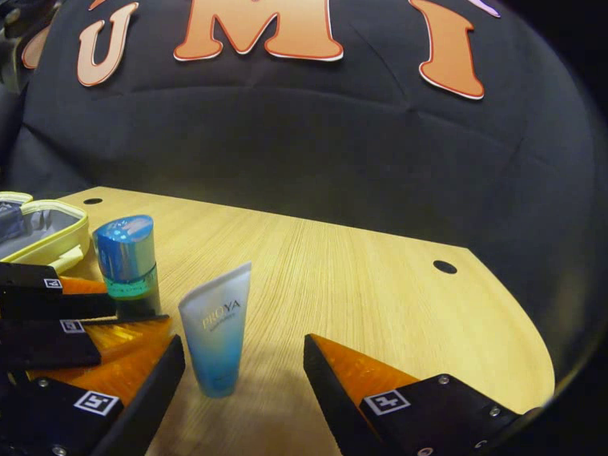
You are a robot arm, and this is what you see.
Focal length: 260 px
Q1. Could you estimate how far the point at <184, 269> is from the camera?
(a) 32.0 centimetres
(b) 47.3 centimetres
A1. a

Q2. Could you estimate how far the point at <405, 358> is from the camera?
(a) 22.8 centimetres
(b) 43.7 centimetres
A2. a

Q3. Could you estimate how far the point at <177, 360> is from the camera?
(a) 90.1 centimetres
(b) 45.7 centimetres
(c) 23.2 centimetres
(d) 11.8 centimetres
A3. d

